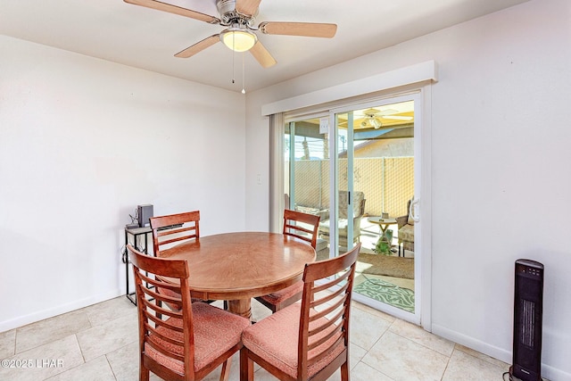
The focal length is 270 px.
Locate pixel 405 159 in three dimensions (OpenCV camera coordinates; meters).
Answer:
(1.08, -0.28, 2.42)

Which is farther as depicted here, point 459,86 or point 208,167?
point 208,167

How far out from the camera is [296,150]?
343cm

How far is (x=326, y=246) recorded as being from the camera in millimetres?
3215

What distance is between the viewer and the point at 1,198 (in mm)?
2232

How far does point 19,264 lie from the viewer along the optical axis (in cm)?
232

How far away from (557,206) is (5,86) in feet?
13.7

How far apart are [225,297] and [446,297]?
1.81 m

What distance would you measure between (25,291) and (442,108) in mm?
3850

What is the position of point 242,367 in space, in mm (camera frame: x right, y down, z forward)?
(-235, 960, 1455)

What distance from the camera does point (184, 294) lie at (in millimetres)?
1184

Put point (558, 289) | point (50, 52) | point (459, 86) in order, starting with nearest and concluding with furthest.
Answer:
point (558, 289) < point (459, 86) < point (50, 52)

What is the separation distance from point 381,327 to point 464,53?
227cm

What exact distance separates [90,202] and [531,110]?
146 inches

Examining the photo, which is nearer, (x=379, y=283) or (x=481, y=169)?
(x=481, y=169)

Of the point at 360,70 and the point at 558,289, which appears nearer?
the point at 558,289

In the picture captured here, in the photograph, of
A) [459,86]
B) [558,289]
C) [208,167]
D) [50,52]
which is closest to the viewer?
[558,289]

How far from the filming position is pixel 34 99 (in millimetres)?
2342

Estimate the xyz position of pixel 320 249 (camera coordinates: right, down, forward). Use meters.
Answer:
(0.43, 0.72, 3.26)

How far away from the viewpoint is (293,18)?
6.36 feet

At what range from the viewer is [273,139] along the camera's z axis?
3.47m

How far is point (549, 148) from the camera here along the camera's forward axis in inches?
66.9

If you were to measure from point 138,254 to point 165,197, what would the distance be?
6.88ft
